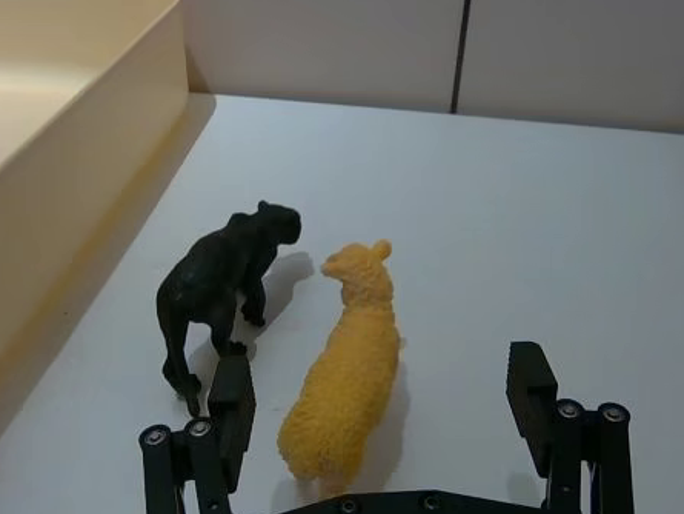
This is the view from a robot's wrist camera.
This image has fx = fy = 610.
Order the yellow sheep at column 345, row 393 and point column 203, row 348 by distance to the camera: which is closest?
Pretty sure it's the yellow sheep at column 345, row 393.
Judge whether point column 408, row 170 lies more than 80 centimeters away from the camera.
no
I'd like the distance from the camera to point column 39, row 297. A rough figure will do.
Approximately 27 centimeters.
